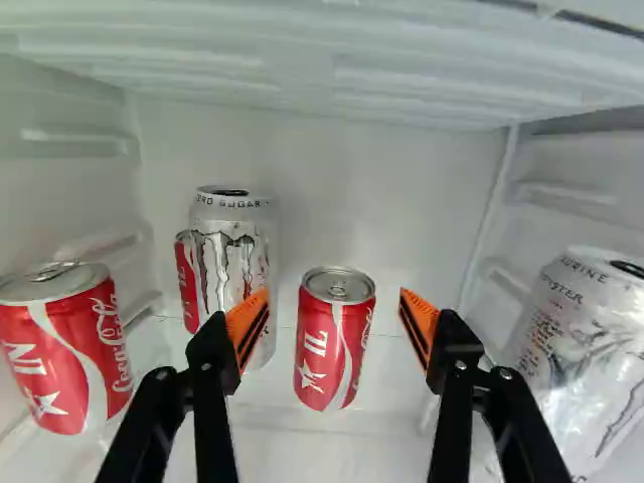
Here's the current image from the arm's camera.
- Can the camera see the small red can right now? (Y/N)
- Y.
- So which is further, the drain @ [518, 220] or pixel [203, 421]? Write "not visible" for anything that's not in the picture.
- not visible
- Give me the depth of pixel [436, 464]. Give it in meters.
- About 0.079 m from the camera.
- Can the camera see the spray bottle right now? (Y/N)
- N.
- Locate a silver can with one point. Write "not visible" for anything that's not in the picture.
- [584, 352]
